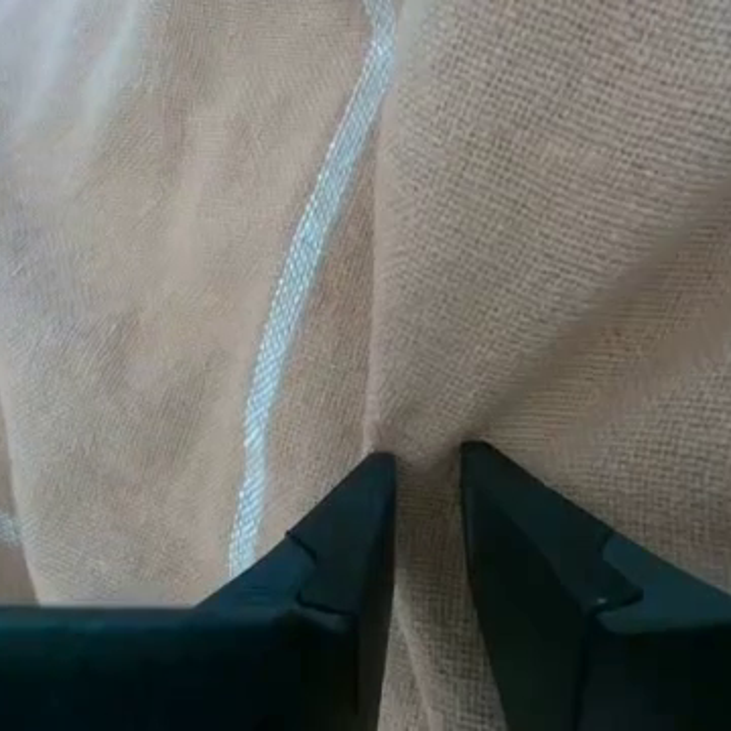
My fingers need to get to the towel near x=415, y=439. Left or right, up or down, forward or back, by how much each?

left 0.3 cm, then up 0.9 cm, then back 0.2 cm

